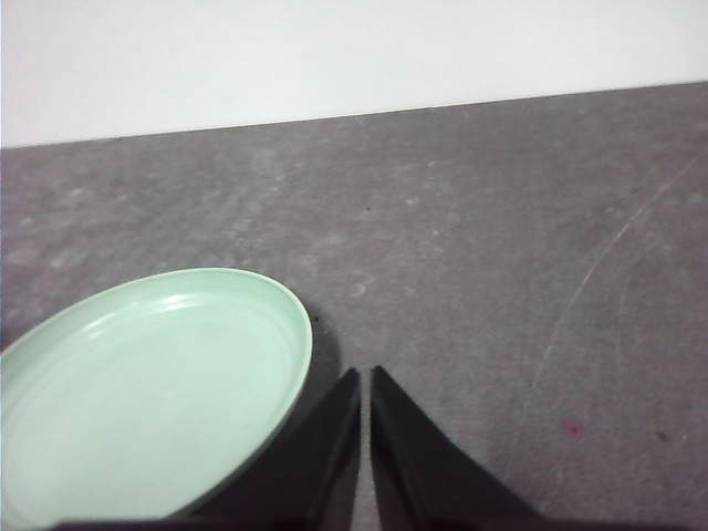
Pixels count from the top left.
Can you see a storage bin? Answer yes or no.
no
